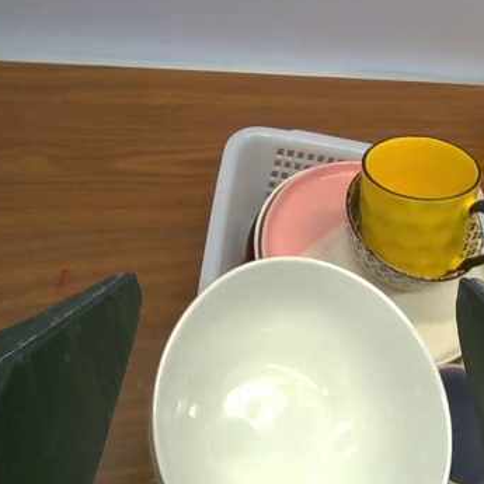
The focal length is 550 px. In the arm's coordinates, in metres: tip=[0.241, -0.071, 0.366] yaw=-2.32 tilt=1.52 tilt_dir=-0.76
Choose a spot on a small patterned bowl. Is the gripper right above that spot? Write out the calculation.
Small patterned bowl: at (378, 267)
Where the gripper would land: (214, 477)
Offset right in the image ≈ 0.101 m
Offset up in the image ≈ 0.141 m
Image right, in the arm's axes = (cos(yaw), sin(yaw)) = (cos(-2.32), sin(-2.32)) = (-0.681, -0.732)
Image up, in the arm's axes = (-sin(yaw), cos(yaw)) = (0.732, -0.681)
Move = offset right · image right + offset up · image up = 0.101 · (-0.681, -0.732) + 0.141 · (0.732, -0.681) = (0.034, -0.170) m
New position = tip + move = (0.241, -0.071) + (0.034, -0.170) = (0.275, -0.241) m
Distance to move = √(0.034² + (-0.170)²) = 0.173 m
Lined up (within 0.02 m)? 0.173 ≥ 0.02, so no
